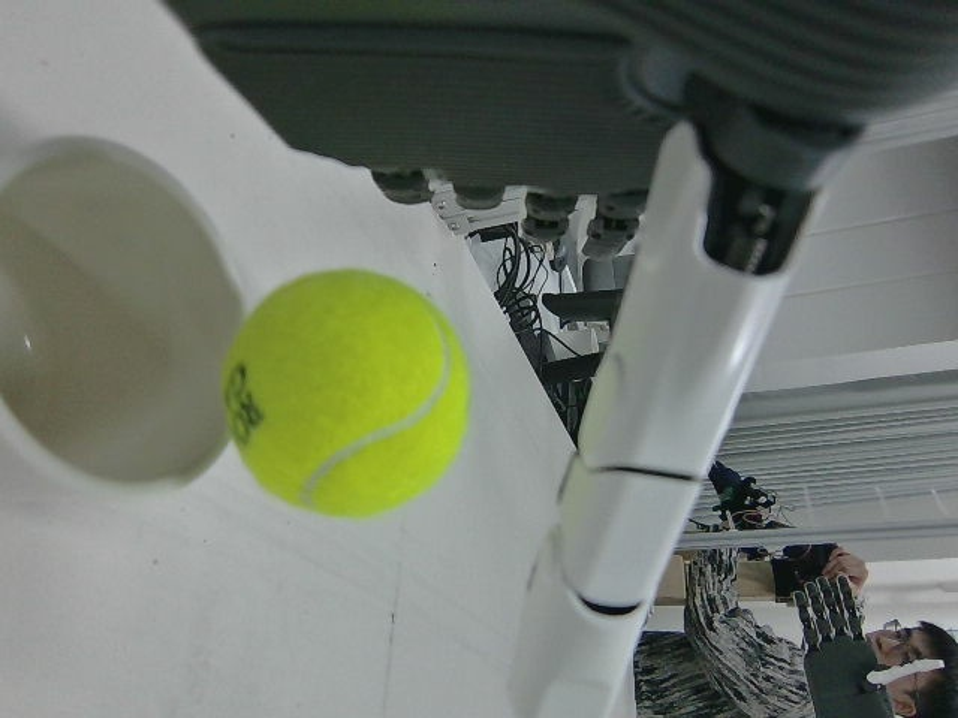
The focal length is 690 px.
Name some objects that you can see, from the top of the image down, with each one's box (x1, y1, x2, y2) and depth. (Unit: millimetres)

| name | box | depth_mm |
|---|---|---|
| white cup | [0, 139, 242, 489] | 233 |
| yellow tennis ball | [223, 271, 469, 516] | 150 |

